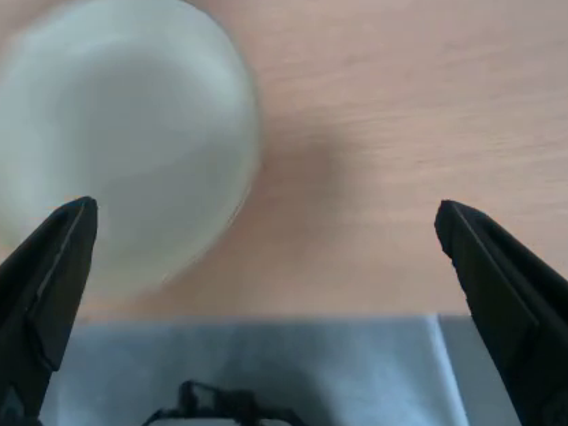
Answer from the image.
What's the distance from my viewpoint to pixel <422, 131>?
187 mm
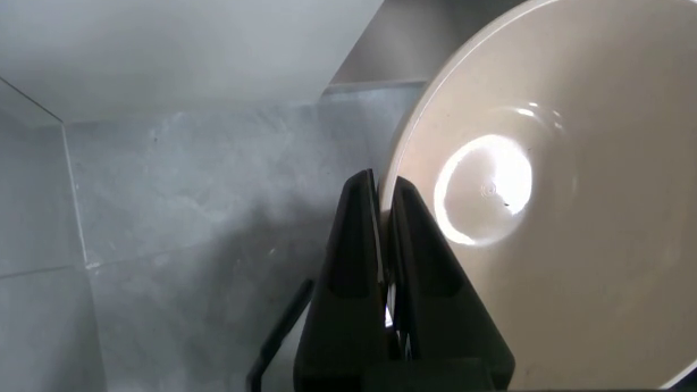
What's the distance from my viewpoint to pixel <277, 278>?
727 mm
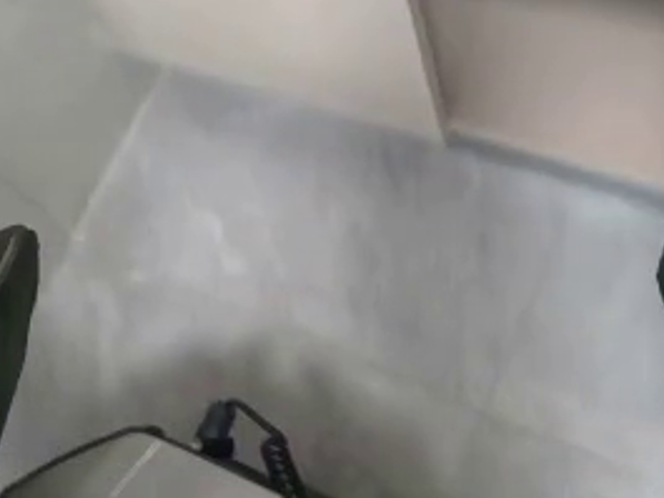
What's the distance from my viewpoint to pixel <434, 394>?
870 mm
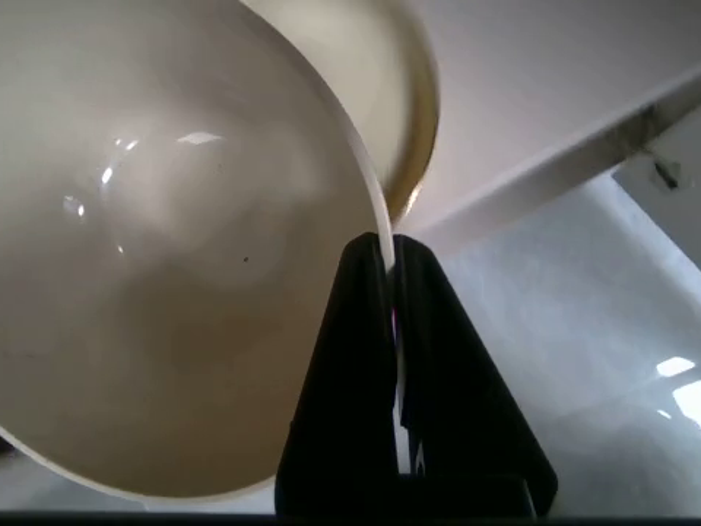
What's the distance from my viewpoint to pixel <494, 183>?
216 mm
